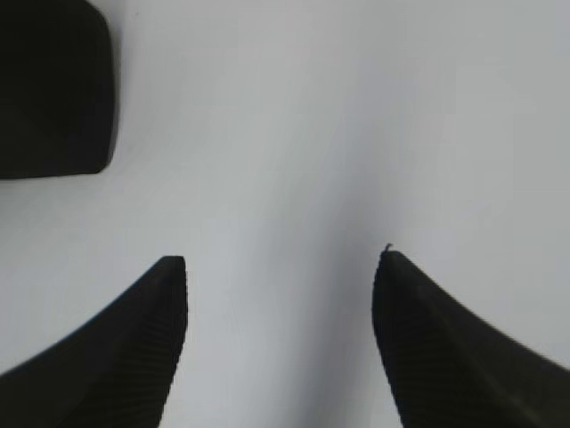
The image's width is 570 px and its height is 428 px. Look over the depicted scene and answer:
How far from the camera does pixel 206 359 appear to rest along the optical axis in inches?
15.79

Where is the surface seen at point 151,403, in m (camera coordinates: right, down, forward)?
(-0.028, 0.043, 0.092)

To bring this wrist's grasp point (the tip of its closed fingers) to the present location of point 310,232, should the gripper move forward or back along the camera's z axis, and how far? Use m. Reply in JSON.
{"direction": "forward", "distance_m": 0.300}

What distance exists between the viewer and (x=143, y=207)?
42.0 centimetres

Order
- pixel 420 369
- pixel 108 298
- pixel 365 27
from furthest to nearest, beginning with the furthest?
pixel 365 27 → pixel 108 298 → pixel 420 369

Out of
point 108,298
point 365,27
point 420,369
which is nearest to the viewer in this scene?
point 420,369

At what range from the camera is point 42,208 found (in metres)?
0.42

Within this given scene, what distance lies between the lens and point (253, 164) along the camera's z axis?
42.9 cm

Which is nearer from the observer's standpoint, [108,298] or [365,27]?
[108,298]

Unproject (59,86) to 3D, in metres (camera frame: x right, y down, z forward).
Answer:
(-0.176, -0.086, 0.340)

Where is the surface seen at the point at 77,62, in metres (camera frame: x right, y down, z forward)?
(-0.173, -0.112, 0.365)

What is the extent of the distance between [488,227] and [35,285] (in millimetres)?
431

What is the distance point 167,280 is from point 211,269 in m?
0.32

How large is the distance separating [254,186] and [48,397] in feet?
1.20

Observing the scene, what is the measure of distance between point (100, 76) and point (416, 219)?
1.066 feet

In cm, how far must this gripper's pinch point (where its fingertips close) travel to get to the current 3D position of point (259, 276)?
29.7

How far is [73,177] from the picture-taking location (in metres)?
0.42

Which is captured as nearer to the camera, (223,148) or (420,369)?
(420,369)

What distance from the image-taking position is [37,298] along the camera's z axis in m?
0.41

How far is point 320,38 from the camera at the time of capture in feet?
1.47

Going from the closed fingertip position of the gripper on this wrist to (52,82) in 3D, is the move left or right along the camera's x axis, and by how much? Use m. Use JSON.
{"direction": "left", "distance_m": 0.175}

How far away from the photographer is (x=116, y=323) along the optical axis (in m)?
0.08

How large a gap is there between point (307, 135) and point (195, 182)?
119mm

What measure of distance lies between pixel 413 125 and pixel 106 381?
415 mm

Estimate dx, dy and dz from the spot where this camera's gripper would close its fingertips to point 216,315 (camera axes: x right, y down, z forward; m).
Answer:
(-0.064, 0.084, 0.286)

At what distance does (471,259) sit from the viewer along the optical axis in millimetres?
421
